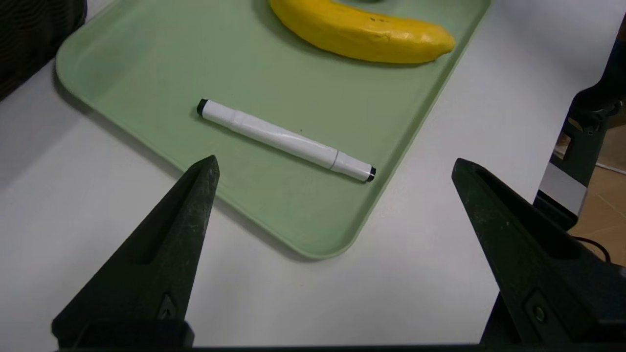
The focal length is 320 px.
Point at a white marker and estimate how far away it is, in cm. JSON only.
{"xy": [233, 119], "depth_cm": 25.0}
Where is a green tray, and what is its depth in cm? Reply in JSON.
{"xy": [164, 53], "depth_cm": 26.4}
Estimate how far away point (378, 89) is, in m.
0.302
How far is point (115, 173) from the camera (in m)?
0.234
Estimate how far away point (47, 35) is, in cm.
22.3
